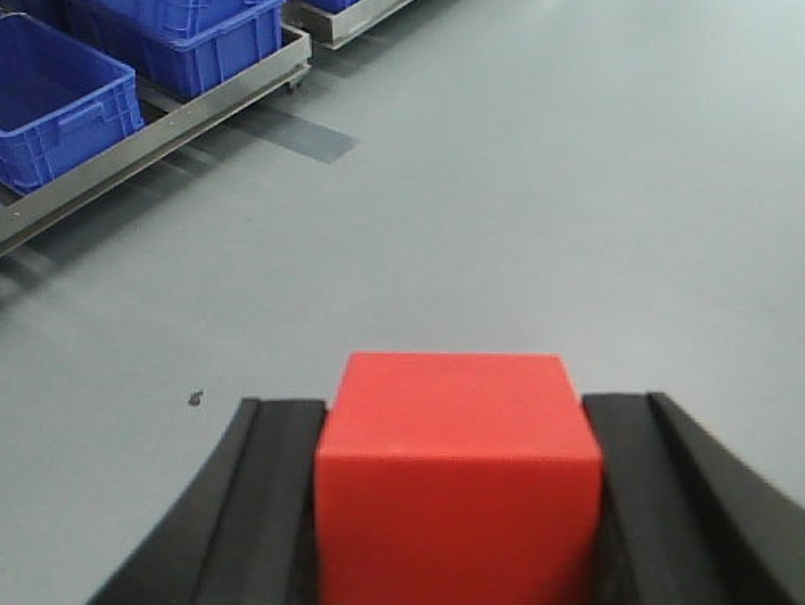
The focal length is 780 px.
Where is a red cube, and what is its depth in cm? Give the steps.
Position in the image: (458, 464)
Edge pixels: (317, 498), (598, 498)
Size in pixels = 598 - 317 = 281 px
Physical size: about 3.6 cm
Distance = focal length * physical size / size in pixels = 780 * 3.6 / 281 = 10.0 cm
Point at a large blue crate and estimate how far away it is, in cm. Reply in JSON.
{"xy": [34, 101], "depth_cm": 186.9}
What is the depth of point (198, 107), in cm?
189.9
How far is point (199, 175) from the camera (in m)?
2.03
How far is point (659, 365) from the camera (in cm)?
143.9
